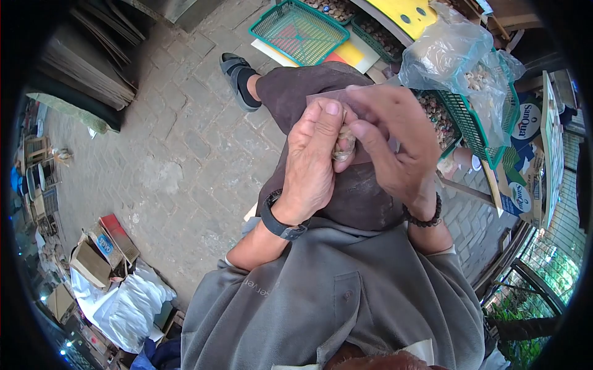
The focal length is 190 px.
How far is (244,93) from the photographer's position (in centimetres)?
53.2

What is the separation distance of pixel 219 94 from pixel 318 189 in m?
0.872

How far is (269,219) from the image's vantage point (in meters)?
0.232

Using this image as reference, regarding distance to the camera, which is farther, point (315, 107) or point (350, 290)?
point (350, 290)

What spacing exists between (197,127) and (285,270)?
0.880 m

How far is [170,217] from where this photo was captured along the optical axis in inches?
37.15

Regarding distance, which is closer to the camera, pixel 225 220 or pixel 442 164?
pixel 442 164

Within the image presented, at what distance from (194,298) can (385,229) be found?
1.177ft

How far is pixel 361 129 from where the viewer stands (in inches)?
6.48

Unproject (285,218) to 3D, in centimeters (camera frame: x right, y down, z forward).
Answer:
(-1.8, 3.6, 21.4)

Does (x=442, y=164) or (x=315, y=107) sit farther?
(x=442, y=164)

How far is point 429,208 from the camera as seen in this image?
0.193m

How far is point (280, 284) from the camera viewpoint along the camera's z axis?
0.715 ft

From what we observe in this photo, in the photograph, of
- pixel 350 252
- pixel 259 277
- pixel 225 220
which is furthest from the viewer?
pixel 225 220

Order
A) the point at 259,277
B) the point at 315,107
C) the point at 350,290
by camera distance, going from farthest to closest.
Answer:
1. the point at 259,277
2. the point at 350,290
3. the point at 315,107

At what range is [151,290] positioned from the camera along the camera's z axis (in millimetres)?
913

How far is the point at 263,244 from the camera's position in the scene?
0.863ft

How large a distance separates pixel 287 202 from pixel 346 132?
98 mm

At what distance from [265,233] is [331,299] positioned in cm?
12.6

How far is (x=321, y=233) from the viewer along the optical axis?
0.317m

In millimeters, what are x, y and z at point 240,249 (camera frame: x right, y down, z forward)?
(-100, 103, 286)

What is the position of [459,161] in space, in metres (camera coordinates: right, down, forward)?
(0.817, -0.127, 0.729)

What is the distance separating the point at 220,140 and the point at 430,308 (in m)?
0.961
